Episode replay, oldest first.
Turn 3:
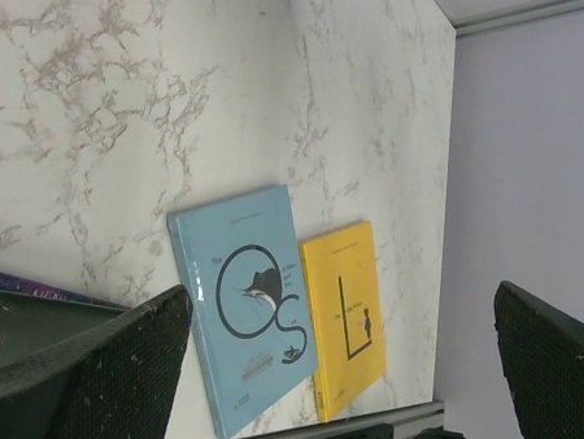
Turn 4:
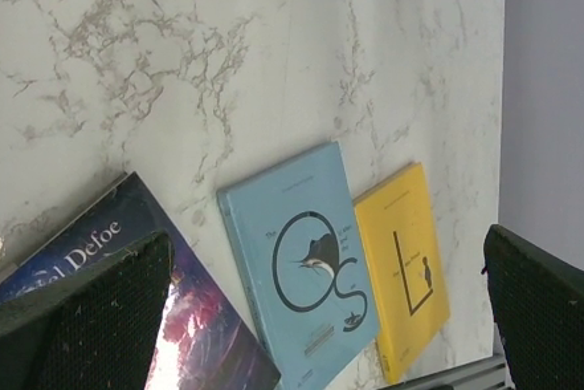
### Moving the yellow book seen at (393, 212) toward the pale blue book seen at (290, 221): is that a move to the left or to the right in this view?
left

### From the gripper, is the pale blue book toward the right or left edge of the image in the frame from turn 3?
left

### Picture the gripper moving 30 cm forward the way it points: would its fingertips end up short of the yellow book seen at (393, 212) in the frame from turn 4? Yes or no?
no

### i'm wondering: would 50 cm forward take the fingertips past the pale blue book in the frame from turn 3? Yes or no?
yes

